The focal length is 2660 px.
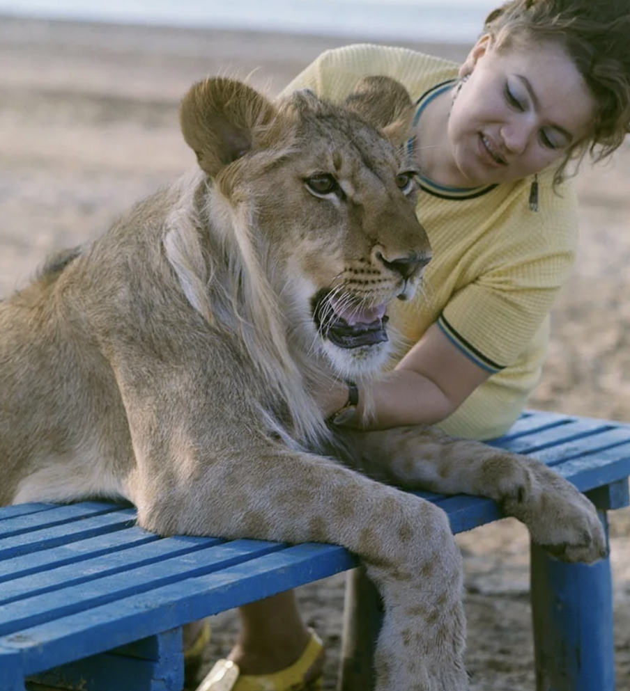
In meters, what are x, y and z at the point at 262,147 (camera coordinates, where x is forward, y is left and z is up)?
(6.14, 0.12, 0.46)

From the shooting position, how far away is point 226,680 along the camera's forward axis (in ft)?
25.5

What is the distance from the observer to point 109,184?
1101 inches

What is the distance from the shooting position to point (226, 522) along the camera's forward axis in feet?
18.9

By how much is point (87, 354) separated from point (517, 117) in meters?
1.38

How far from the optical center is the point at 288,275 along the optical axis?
6189 millimetres

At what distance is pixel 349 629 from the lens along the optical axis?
816 centimetres

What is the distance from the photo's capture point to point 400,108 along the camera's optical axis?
6.80 metres

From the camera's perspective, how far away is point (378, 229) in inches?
235

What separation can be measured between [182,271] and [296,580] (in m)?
1.15

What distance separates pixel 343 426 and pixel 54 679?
7.14 ft

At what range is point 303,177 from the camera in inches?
239

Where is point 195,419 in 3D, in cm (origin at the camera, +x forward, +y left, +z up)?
(595, 27, -17)

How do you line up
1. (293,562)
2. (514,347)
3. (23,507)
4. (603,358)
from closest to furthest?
(293,562) → (23,507) → (514,347) → (603,358)

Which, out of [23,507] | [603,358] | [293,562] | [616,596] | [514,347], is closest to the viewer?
[293,562]

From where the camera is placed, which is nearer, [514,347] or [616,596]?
[514,347]

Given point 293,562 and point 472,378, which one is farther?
point 472,378

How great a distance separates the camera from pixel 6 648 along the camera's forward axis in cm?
414

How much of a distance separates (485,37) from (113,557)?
270cm

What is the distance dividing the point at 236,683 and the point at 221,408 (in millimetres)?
1940

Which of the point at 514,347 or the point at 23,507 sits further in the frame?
the point at 514,347

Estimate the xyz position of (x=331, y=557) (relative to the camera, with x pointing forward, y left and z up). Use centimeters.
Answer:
(560, -3, -45)

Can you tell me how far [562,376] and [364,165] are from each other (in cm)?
887
